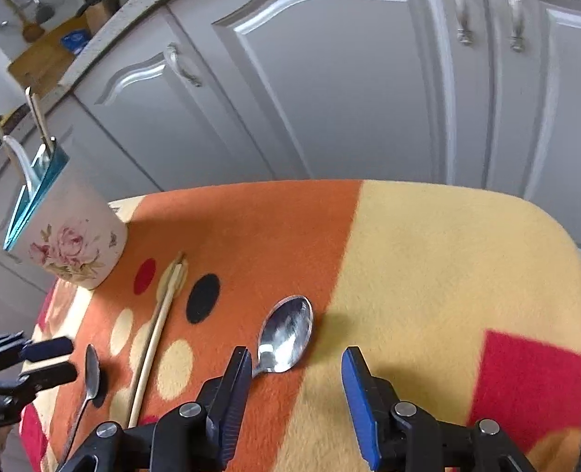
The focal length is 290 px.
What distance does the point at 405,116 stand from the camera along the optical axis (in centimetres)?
40.1

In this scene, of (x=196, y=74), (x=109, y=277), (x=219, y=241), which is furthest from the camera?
(x=196, y=74)

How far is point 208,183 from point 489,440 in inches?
31.47

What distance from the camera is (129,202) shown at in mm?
337

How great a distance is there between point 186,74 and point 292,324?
0.509 metres

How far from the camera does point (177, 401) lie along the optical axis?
0.146m

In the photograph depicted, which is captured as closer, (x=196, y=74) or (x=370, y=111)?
(x=370, y=111)

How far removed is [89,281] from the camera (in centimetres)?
25.0

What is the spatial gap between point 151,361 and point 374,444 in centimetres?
16.8

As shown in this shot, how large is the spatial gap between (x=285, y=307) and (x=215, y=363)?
0.188 ft

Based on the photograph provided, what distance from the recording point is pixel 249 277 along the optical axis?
0.596 feet

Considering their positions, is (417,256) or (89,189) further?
(89,189)

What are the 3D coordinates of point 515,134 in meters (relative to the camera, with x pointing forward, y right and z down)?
(0.322, 0.342, -0.176)

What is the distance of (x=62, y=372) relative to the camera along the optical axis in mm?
152

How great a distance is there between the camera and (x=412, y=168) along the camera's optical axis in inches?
19.04

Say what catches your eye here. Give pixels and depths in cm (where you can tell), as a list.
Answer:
- wooden board (43, 55)
- counter (118, 32)
- blanket (429, 279): 13.7 cm

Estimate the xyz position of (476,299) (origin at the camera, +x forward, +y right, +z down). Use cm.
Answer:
(12.0, 9.5, 2.8)

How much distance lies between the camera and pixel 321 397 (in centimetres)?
12.2
